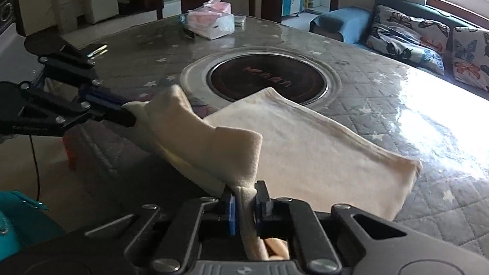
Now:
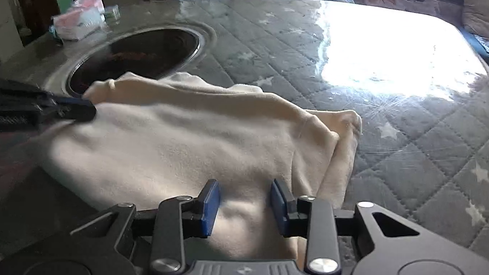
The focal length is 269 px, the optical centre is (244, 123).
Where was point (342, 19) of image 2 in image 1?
[435, 96]
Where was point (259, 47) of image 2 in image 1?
[374, 105]
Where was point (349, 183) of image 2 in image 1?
[418, 221]
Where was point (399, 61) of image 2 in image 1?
[469, 146]
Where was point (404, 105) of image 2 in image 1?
[463, 181]
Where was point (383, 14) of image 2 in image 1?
[467, 98]
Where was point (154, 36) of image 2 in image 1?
[286, 64]
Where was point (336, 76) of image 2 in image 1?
[424, 146]
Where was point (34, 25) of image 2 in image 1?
out of view
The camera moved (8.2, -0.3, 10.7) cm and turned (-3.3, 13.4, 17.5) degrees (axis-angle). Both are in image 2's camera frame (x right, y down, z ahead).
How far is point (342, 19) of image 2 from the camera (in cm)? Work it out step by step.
In image 1: (435, 96)
Lens distortion: too large to triangulate
Depth by eye ≈ 45.5 cm
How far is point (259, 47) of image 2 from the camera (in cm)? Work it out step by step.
In image 1: (374, 105)
Lens distortion: too large to triangulate
Depth by eye ≈ 37.7 cm
